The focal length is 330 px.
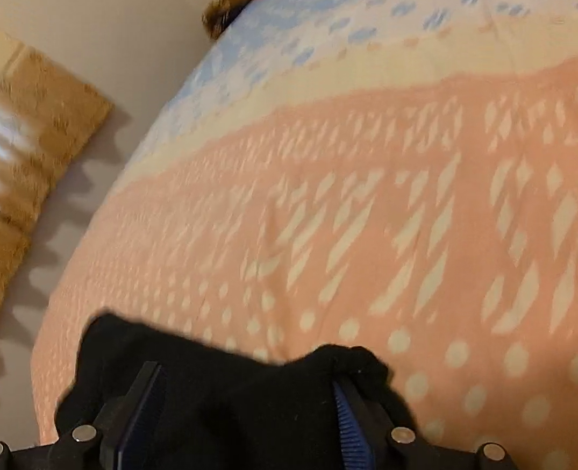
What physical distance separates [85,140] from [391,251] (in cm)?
155.7

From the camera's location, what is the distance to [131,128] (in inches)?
57.44

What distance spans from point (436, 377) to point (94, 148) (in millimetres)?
1629

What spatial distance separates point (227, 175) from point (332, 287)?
0.15m

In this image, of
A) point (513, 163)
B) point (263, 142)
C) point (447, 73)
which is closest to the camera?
point (513, 163)

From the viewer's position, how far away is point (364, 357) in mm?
103

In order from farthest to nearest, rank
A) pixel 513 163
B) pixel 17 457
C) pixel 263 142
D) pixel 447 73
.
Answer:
pixel 263 142 > pixel 447 73 > pixel 513 163 > pixel 17 457

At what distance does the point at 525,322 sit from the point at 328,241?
0.302 feet

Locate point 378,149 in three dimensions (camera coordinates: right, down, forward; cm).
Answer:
(4.6, -4.4, 16.2)

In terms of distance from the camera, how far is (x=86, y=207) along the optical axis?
1291 mm

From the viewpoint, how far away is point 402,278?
4.58 inches

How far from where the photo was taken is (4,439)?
0.84 m

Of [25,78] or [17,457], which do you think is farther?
[25,78]

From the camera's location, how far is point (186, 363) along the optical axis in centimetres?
15.2

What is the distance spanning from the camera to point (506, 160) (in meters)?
0.11

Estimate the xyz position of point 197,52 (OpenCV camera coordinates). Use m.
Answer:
(-0.502, -1.115, 1.709)

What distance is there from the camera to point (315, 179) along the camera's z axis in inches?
7.06

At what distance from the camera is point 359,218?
0.478 feet

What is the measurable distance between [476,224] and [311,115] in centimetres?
14.8

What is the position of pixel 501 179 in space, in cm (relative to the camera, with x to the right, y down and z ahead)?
(8.4, -2.5, 10.9)

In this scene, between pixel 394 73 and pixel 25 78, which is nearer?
pixel 394 73
